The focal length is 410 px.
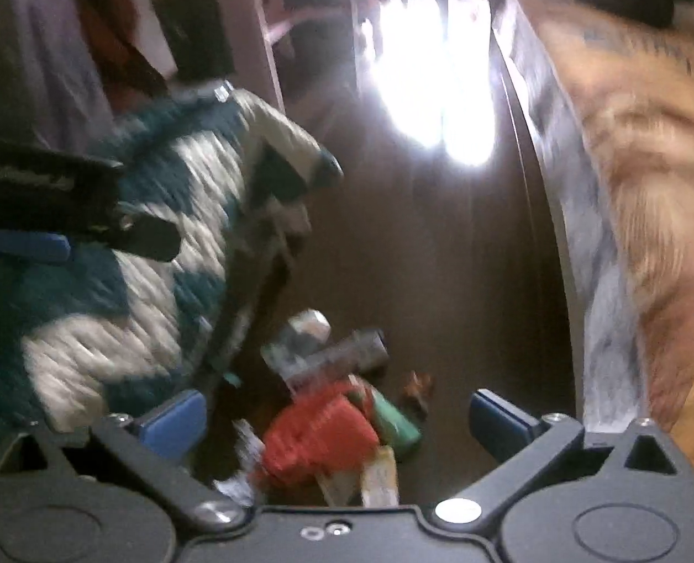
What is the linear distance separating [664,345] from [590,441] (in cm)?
23.4

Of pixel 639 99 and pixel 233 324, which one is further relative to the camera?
pixel 233 324

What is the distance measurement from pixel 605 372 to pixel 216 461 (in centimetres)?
54.6

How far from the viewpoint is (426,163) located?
1020 millimetres

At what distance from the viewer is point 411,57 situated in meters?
1.518

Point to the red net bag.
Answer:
[321, 439]

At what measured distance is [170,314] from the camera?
40.4cm

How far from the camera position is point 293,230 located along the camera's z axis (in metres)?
0.855

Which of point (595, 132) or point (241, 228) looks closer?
point (595, 132)

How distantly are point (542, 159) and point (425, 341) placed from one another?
1.233 feet

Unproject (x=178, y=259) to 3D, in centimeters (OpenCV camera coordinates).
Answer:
(-18.0, -2.5, 41.3)

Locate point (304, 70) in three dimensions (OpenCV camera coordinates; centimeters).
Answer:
(-16.9, -85.8, 150.4)

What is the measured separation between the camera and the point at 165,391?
405 millimetres

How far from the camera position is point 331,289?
0.785 m

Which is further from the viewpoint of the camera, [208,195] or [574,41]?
[574,41]

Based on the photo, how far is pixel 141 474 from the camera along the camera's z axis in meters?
0.063

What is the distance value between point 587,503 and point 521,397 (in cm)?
61.9

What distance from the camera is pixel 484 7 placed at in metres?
1.156
